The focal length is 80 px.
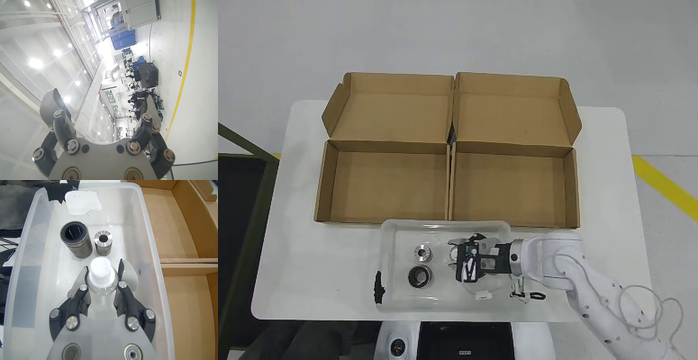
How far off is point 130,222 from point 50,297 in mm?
253

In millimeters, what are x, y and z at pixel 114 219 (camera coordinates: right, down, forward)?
(20, -128, 218)

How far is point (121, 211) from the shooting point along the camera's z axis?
7.81 inches

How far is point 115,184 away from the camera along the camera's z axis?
0.473 feet

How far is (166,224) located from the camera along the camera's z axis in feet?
0.788

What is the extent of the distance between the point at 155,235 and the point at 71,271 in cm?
25.4

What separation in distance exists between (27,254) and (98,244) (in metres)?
0.116

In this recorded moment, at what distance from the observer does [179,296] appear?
0.185 metres

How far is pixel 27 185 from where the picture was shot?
0.333 m

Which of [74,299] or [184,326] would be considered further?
[184,326]

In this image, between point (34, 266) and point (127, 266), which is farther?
point (34, 266)

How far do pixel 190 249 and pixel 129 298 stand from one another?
0.277 m

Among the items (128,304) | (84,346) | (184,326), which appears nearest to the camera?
(84,346)

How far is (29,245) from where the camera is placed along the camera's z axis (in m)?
0.120

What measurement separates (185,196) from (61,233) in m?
0.397

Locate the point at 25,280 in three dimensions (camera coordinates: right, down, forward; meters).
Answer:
(-0.117, 0.021, 0.111)

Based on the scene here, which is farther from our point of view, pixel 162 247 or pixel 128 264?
pixel 162 247

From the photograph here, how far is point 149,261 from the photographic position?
0.118m

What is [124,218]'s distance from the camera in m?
0.214

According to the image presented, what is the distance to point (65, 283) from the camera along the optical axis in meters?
0.193

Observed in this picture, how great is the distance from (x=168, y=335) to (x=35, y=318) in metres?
0.244

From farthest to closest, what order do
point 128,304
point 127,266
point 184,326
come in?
point 184,326
point 127,266
point 128,304

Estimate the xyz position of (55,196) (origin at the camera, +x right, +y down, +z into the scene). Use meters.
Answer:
(-0.103, -0.141, 0.155)
